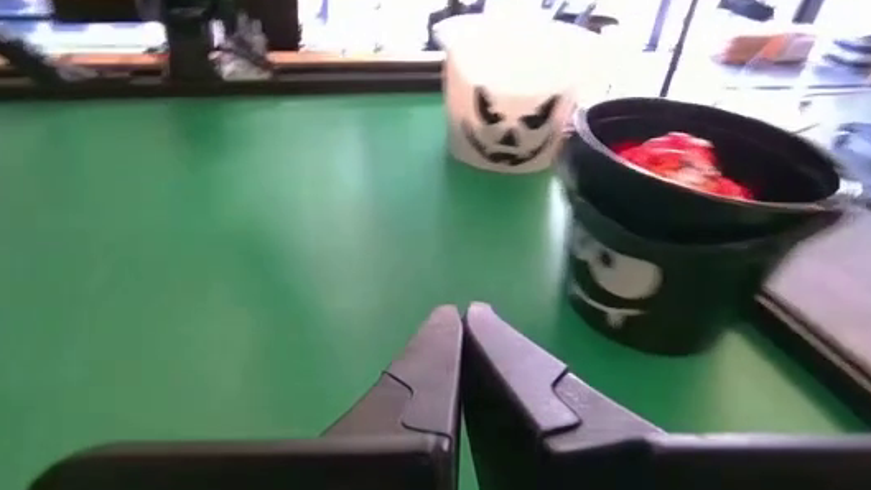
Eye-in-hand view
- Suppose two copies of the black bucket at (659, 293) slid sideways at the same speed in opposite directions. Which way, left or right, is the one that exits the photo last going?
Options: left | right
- left
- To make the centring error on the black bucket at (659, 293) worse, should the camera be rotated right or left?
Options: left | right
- left
